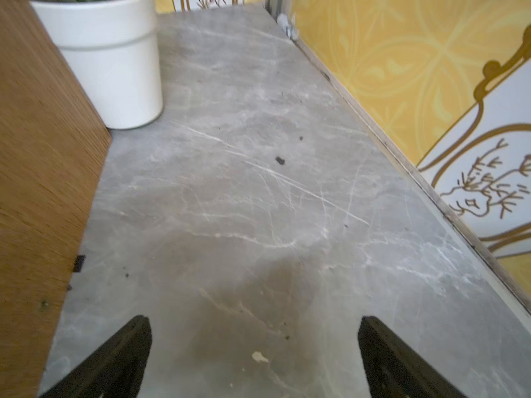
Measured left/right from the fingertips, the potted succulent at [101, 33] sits 10.1 cm to the left.
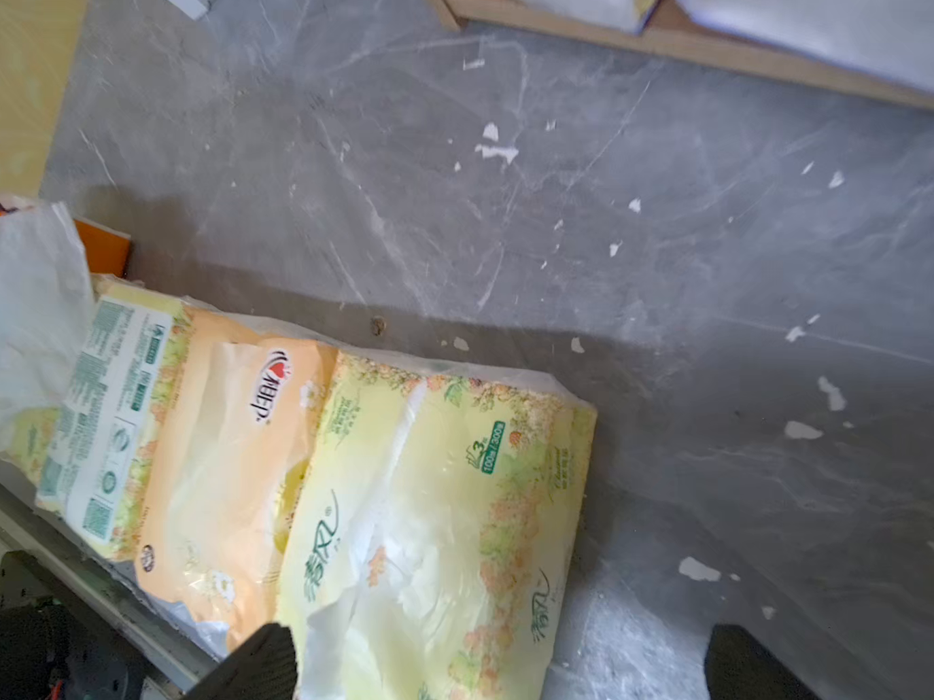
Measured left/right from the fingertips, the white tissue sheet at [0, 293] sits 27.6 cm to the left.
